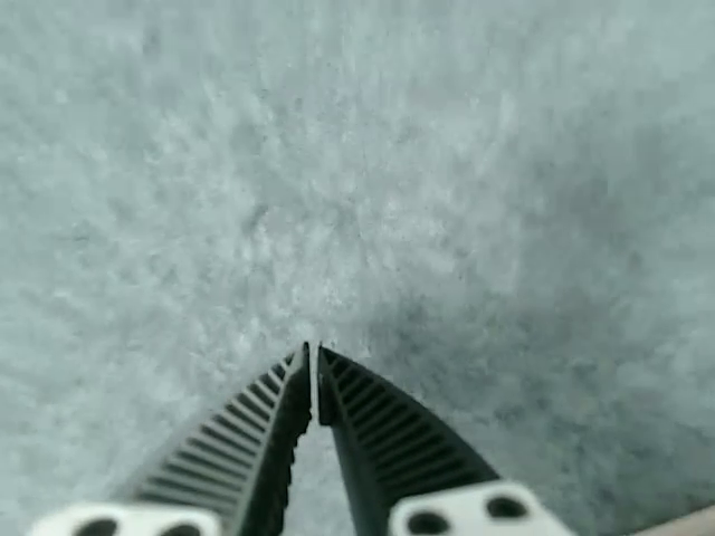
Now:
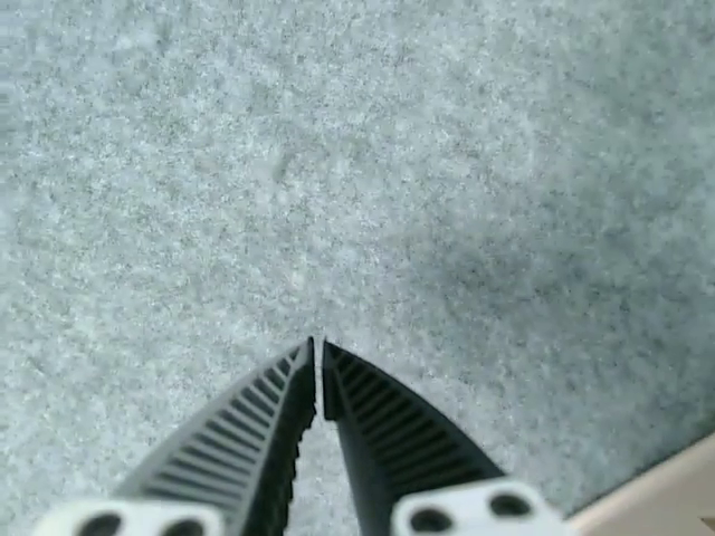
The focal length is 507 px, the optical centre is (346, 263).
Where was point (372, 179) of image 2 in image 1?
[349, 255]
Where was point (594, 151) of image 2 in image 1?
[581, 277]
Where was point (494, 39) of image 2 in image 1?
[502, 142]
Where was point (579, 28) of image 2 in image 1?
[588, 151]
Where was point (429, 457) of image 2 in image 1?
on the gripper
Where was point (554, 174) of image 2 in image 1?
[537, 292]
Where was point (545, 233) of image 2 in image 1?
[517, 352]
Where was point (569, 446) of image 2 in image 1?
out of view
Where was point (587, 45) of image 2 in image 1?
[592, 169]
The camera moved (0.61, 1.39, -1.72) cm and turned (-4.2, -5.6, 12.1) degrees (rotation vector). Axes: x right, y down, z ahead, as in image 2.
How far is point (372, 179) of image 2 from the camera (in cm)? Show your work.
Same point in image 1: (349, 255)
Lens distortion: small
Without the rotation = (349, 255) rotated by (4.2, 5.6, -12.1) degrees = (393, 212)
Parallax in y = 212 - 179 = 33 px
Pixels from centre = 212 - 263 = -51 px
Depth = (focal length * move down - pixels from centre * move ahead) / parallax = (507 * 1.39 - (-51) * (-1.72)) / 33 = (704.73 - 87.72) / 33 = 617.01 / 33 = 18.7 cm
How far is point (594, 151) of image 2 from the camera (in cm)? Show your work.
Same point in image 1: (581, 277)
Lens distortion: small
Without the rotation = (581, 277) rotated by (4.2, 5.6, -12.1) degrees = (639, 182)
Parallax in x = 639 - 594 = 45 px
Pixels from centre = 639 - 346 = 293 px
Depth = (focal length * move right - pixels from centre * move ahead) / parallax = (507 * 0.61 - 293 * (-1.72)) / 45 = (309.27 - (-503.96)) / 45 = 813.23 / 45 = 18.1 cm
